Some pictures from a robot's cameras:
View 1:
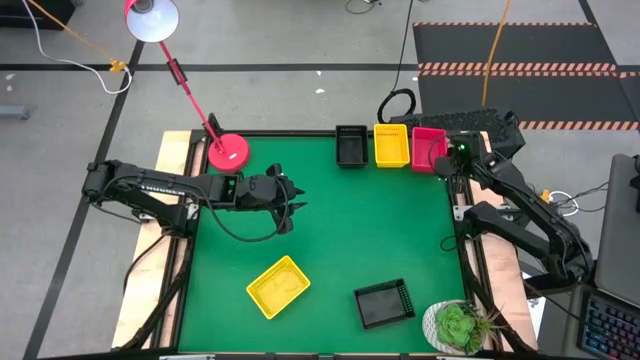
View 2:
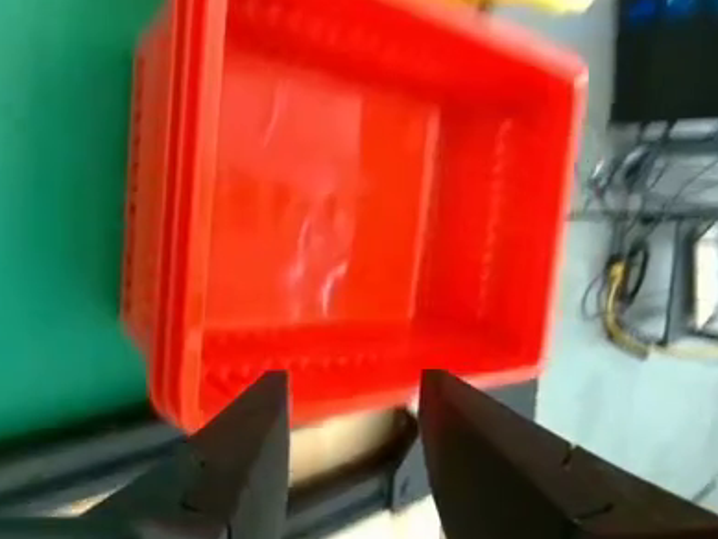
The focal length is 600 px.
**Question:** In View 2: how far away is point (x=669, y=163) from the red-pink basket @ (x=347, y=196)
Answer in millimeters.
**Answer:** 2627 mm

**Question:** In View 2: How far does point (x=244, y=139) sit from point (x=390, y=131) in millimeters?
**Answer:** 70 mm

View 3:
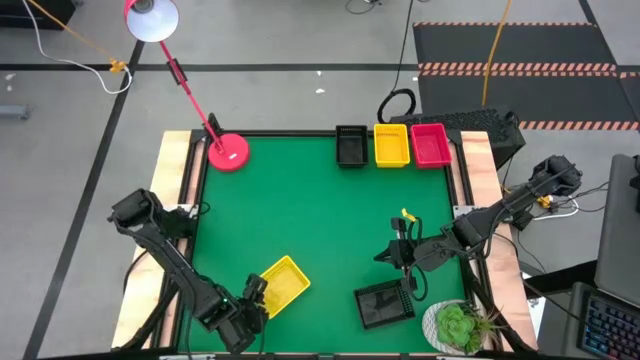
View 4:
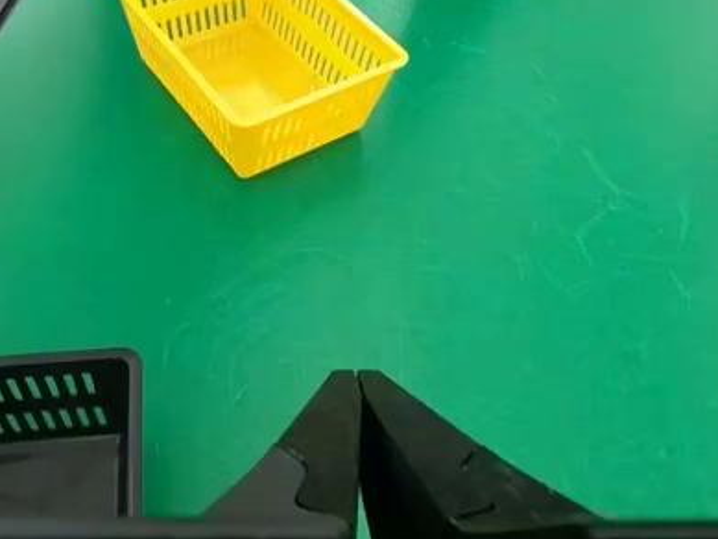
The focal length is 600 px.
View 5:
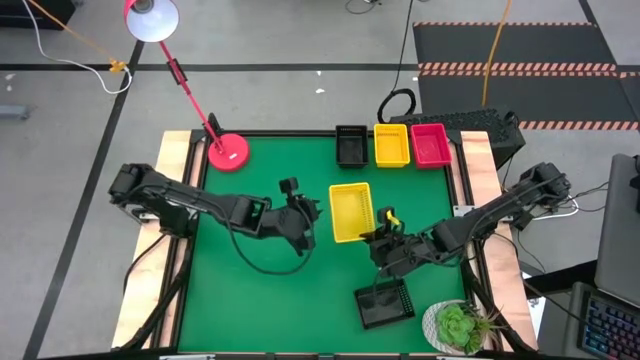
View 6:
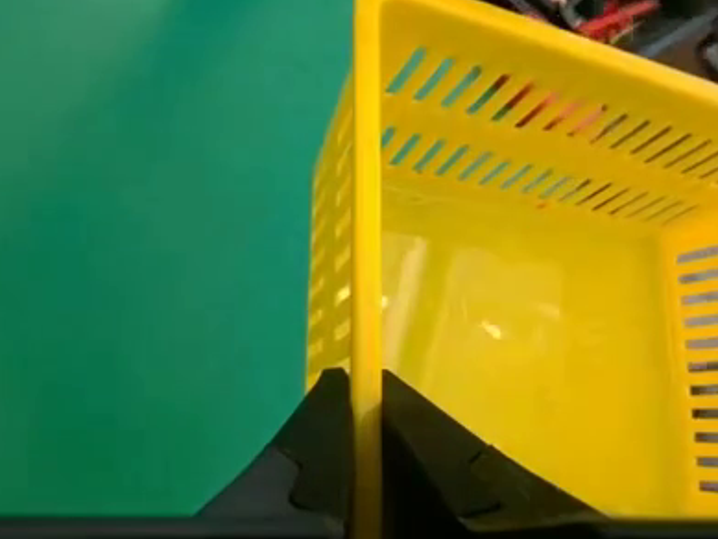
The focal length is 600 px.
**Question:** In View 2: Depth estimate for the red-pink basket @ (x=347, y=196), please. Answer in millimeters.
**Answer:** 238 mm

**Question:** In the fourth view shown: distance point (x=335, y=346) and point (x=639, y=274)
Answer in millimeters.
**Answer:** 176 mm

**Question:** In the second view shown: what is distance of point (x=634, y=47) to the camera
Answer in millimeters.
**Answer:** 2196 mm

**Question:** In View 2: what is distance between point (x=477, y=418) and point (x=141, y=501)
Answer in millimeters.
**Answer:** 47 mm

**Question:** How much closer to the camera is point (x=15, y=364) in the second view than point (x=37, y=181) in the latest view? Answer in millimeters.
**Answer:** 85 mm

